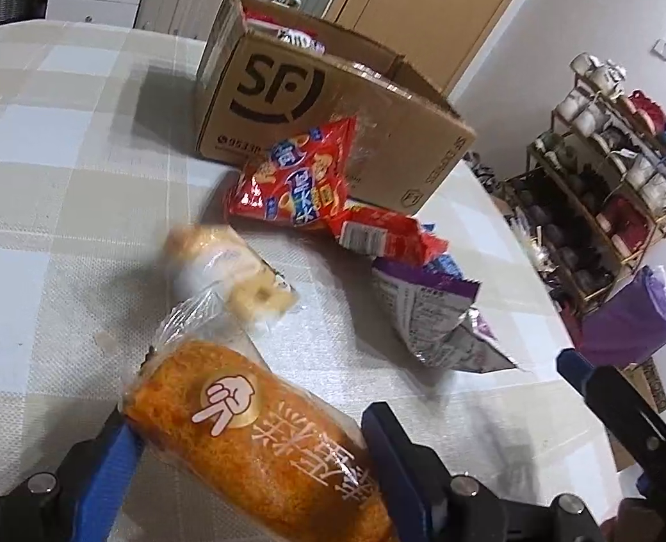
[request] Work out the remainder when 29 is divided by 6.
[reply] The remainder is 5
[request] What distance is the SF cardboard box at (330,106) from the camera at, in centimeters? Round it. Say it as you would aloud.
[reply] Twenty-nine centimetres
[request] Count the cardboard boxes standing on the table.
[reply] There is one cardboard box on the table.
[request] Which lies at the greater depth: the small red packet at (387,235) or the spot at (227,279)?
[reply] The small red packet
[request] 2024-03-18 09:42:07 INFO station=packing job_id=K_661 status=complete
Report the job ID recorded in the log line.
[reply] The job ID is K_661.
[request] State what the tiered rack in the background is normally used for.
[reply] Storing shoes
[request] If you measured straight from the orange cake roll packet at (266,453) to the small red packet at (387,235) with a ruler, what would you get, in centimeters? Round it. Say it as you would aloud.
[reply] Nineteen centimetres
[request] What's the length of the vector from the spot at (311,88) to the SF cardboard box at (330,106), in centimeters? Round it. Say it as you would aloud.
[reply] Two centimetres
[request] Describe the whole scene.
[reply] A table with a checked cloth holds several packaged snacks and an open carton, with a wrapped bread-like item close to the gripper. In the background on the right, a rack full of shoes stands near a purple container.
